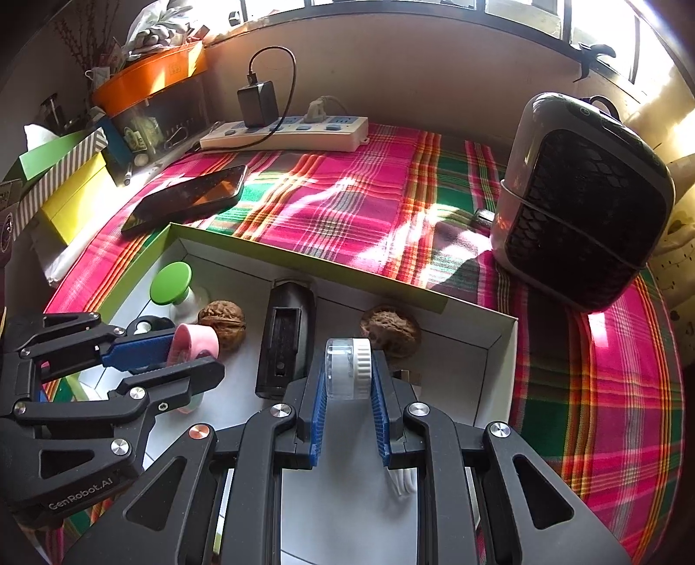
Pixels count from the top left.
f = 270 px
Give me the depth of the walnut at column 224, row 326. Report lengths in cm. 13.4
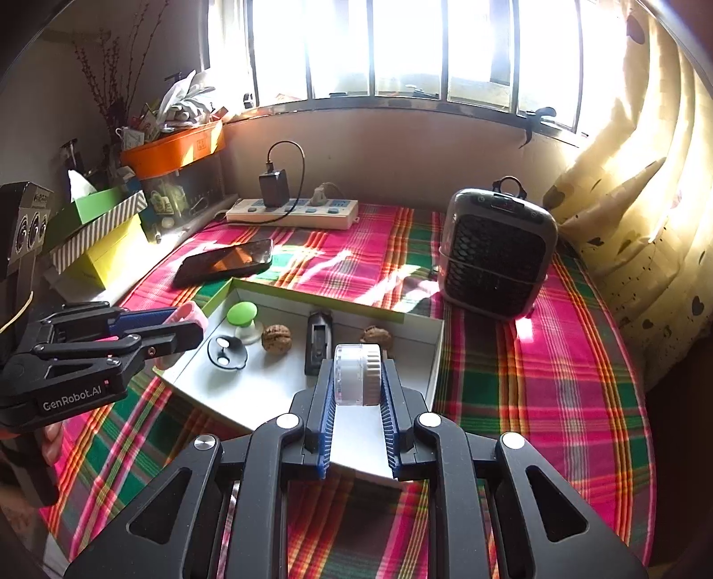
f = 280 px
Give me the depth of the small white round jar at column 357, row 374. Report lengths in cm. 10.5
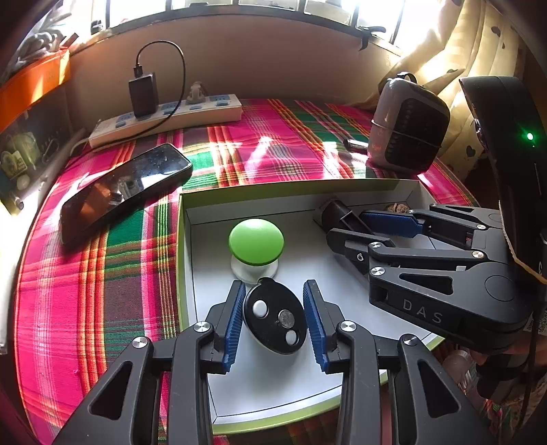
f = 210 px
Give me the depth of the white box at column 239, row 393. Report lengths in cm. 9.6
